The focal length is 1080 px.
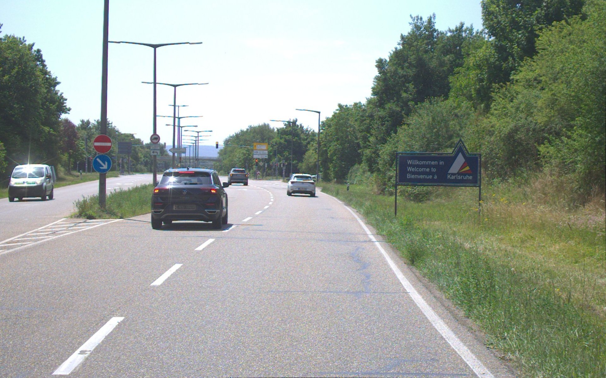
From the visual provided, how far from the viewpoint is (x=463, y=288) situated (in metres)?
13.1

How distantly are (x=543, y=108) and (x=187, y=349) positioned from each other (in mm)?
38387

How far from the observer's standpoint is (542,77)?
47.5 meters

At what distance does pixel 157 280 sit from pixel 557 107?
2963cm

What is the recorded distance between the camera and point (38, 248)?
2038cm

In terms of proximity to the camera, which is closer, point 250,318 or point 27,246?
point 250,318

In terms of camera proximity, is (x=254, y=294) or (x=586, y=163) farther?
(x=586, y=163)

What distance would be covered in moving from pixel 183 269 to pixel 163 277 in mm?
1141

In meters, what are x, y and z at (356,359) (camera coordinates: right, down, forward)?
(0.45, 1.41, 8.78)

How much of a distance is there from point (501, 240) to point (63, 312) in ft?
46.2

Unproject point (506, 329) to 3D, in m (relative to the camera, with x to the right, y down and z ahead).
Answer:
(1.87, 1.31, 9.85)

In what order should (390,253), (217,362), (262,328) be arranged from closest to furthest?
(217,362), (262,328), (390,253)

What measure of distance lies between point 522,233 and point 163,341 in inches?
671

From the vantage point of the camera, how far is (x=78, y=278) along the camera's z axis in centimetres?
1473

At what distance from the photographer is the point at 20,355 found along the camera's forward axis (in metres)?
8.77

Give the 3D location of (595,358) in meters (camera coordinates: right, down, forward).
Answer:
(2.27, 1.33, 8.31)

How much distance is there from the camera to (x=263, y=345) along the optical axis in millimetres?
9317

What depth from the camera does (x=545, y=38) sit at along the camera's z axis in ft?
166

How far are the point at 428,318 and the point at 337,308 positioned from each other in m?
1.08

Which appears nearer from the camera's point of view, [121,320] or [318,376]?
[318,376]

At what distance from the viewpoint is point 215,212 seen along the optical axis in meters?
26.1

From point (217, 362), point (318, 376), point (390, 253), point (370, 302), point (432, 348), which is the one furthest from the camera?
point (390, 253)

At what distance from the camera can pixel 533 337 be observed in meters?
9.15
